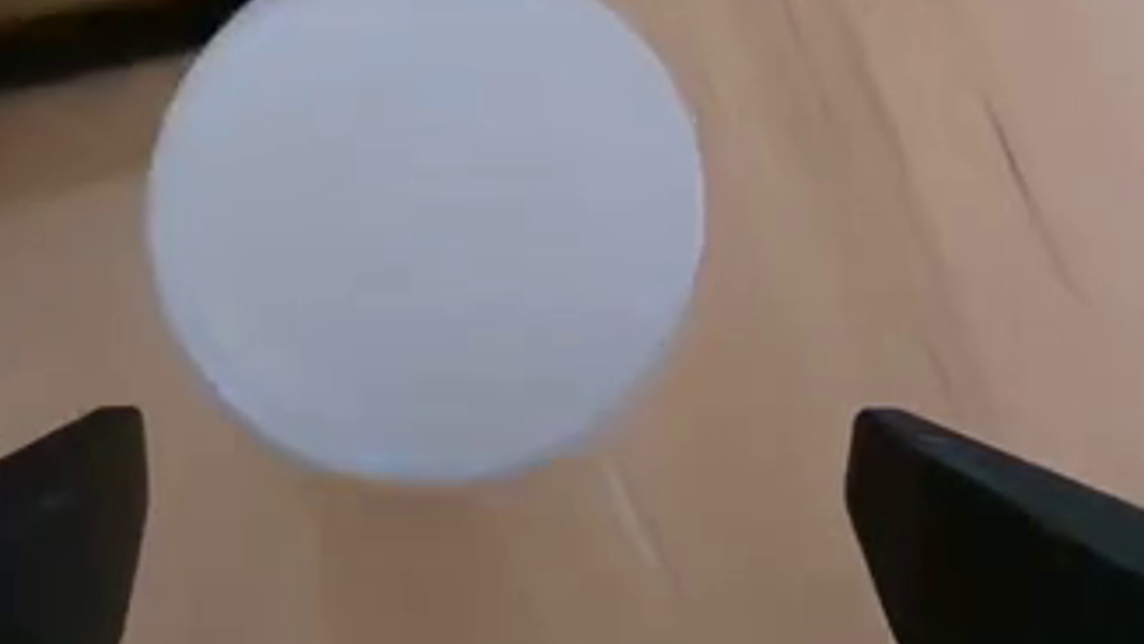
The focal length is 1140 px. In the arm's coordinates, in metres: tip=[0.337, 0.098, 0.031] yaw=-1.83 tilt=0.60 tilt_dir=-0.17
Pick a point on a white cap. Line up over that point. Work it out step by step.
White cap: at (425, 180)
Where the gripper would land: (515, 448)
Offset right in the image ≈ -0.008 m
Offset up in the image ≈ 0.018 m
Image right, in the arm's axes = (cos(yaw), sin(yaw)) = (cos(-1.83), sin(-1.83)) = (-0.256, -0.967)
Image up, in the arm's axes = (-sin(yaw), cos(yaw)) = (0.967, -0.256)
Move = offset right × image right + offset up × image up = -0.008 × (-0.256, -0.967) + 0.018 × (0.967, -0.256) = (0.019, 0.003) m
New position = tip + move = (0.337, 0.098) + (0.019, 0.003) = (0.356, 0.101) m
Distance to move = √(0.019² + 0.003²) = 0.019 m
Lined up to begin with (within 0.02 m)? 0.019 < 0.02, so yes
